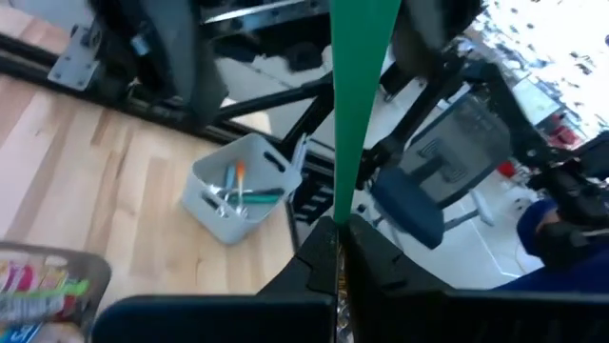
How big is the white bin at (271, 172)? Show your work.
True size ≈ 16.1 cm
Edges: (207, 155), (267, 214)
Size in pixels = √((267 − 207)² + (214 − 155)²) = 84 px
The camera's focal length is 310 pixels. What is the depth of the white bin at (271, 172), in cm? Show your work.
Distance = focal length × true size / size in pixels = 310 × 16.1 / 84 = 59.4 cm
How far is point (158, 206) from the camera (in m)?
0.482
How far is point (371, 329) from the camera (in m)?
0.066
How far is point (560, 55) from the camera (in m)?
3.971
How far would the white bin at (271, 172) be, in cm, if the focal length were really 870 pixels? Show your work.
Distance = focal length × true size / size in pixels = 870 × 16.1 / 84 = 166.8 cm
